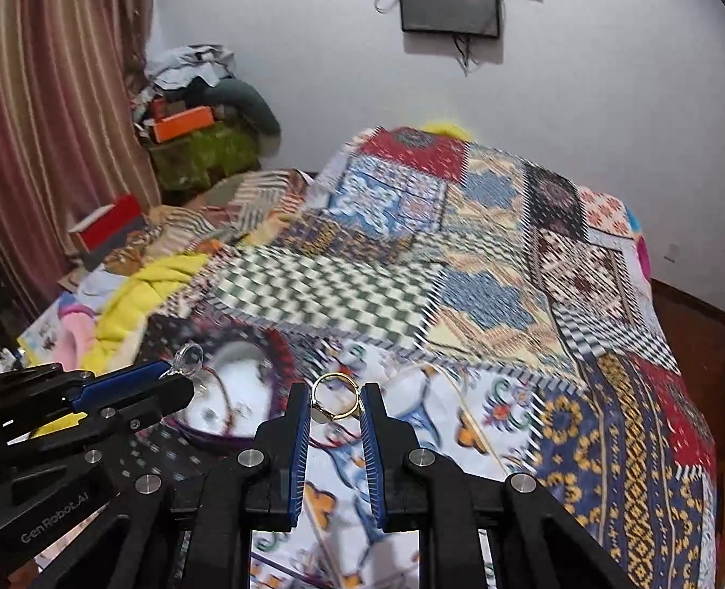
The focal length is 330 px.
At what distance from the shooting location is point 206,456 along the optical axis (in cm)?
22.6

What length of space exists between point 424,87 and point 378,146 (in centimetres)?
80.5

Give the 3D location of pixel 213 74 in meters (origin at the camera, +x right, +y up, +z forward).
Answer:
(-0.674, 1.076, 1.226)

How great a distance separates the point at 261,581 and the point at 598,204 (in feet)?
2.837

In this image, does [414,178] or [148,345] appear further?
[414,178]

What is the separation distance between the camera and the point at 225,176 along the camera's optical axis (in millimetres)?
1182

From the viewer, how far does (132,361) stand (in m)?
0.332

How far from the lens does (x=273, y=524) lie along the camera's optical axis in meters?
0.060

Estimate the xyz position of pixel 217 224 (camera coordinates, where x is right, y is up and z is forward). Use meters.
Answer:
(-0.431, 0.216, 0.923)

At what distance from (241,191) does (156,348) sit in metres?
0.875

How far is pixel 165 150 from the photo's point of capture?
1341 mm

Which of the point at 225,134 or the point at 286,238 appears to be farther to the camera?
the point at 225,134

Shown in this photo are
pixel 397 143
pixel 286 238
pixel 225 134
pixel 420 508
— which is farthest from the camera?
pixel 225 134

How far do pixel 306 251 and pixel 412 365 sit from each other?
0.317m

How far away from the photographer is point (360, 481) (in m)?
0.222

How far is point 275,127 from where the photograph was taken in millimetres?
1567

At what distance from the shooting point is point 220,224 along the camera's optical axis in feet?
3.046

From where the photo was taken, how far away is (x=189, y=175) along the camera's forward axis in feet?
4.675

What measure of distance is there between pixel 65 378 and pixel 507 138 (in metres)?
1.549

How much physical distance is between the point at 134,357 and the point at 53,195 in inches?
60.56

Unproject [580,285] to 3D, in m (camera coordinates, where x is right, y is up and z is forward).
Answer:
(0.383, 0.021, 0.493)

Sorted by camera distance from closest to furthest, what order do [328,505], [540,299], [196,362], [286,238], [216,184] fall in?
[328,505], [196,362], [540,299], [286,238], [216,184]
